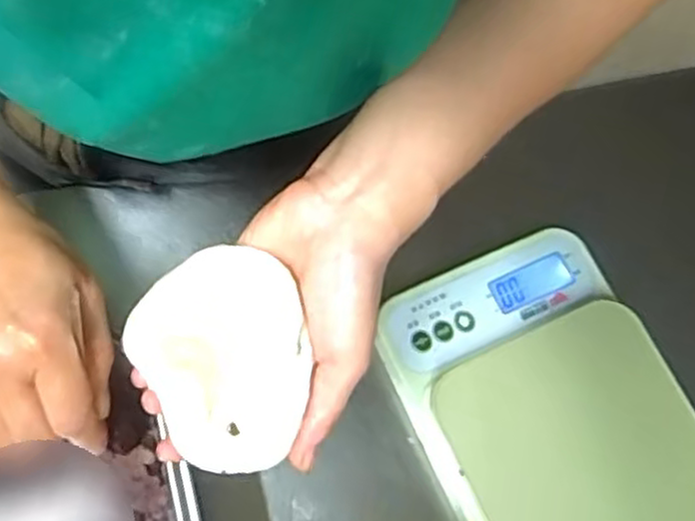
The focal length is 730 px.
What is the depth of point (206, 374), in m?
0.335
